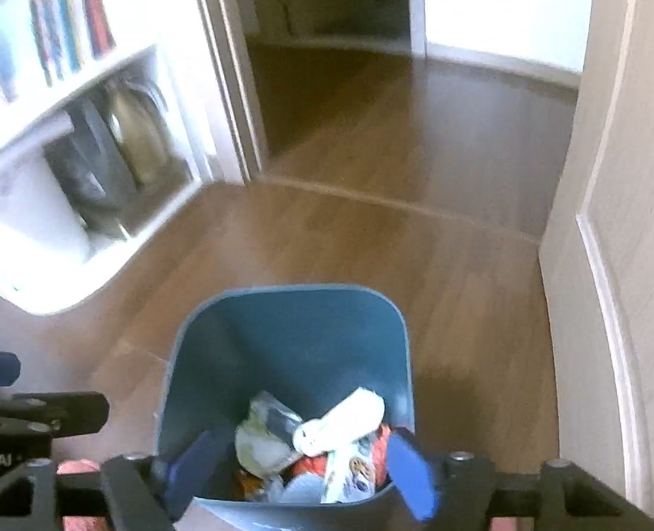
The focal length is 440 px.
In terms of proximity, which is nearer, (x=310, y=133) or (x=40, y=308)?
(x=40, y=308)

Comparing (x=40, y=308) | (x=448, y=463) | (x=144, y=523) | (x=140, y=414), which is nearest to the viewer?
(x=144, y=523)

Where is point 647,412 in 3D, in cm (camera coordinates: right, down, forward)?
(31.5, 12.9, 32.2)

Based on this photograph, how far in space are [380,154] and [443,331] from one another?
1.876 feet

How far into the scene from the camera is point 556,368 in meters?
0.57

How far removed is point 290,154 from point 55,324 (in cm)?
72.7

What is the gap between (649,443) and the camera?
0.30 meters

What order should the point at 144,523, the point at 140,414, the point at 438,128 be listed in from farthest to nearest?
the point at 438,128 → the point at 140,414 → the point at 144,523

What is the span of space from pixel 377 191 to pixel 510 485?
889mm

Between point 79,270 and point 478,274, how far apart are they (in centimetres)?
84.9

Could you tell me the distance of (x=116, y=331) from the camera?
0.72 m

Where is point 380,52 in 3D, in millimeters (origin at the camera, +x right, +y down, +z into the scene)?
(260, -1021, 1896)

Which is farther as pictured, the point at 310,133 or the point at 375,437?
the point at 310,133

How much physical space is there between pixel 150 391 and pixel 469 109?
119.7 cm

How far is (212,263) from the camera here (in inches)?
32.62

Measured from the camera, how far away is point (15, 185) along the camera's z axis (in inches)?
30.56

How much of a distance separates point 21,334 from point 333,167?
0.82 m

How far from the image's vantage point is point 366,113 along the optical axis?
1.31m

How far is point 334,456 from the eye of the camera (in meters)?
0.49

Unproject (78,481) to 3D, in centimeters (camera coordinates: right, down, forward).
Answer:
(-5.1, 4.3, 7.1)

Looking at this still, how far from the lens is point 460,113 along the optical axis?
124.5 cm

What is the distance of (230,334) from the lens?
515 mm

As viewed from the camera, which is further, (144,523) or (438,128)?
(438,128)
